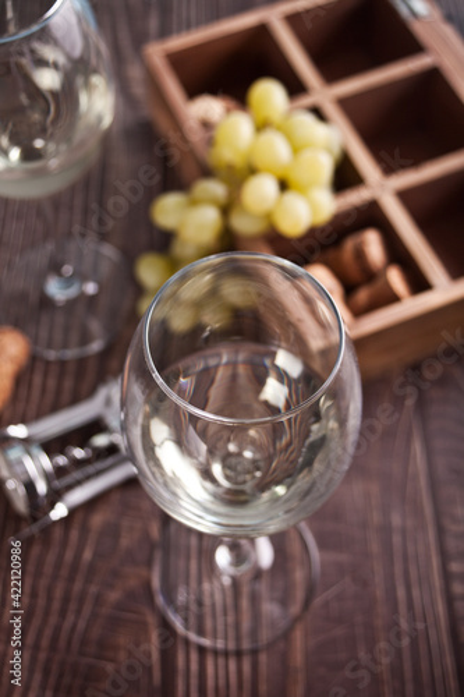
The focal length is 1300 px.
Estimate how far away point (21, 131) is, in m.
0.627
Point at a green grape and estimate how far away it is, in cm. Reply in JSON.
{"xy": [268, 101], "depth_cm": 69.3}
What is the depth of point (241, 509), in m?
0.561
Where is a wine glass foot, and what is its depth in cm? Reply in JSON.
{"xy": [234, 584], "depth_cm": 65.2}
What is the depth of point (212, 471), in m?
0.564
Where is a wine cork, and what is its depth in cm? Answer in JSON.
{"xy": [357, 257], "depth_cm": 67.6}
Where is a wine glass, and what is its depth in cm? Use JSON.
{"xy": [238, 439], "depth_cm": 55.0}
